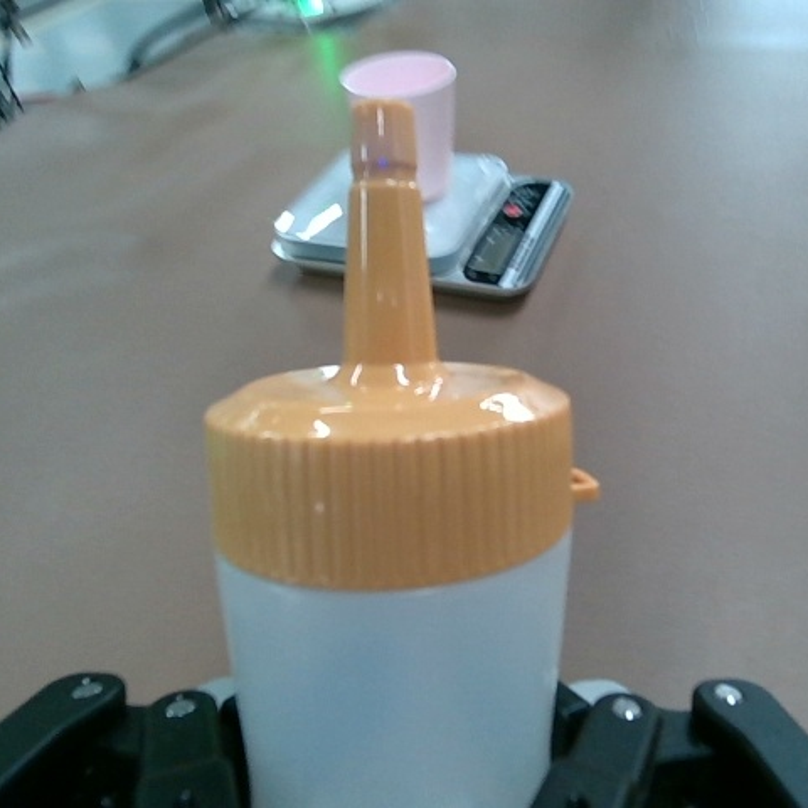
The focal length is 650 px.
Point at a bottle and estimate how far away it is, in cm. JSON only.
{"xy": [396, 489], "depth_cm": 8.4}
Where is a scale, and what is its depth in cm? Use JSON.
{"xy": [494, 226], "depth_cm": 48.3}
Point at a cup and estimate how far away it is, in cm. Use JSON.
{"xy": [419, 76], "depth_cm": 45.3}
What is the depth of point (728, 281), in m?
0.45
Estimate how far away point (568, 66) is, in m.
0.73
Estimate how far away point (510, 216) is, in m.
0.49
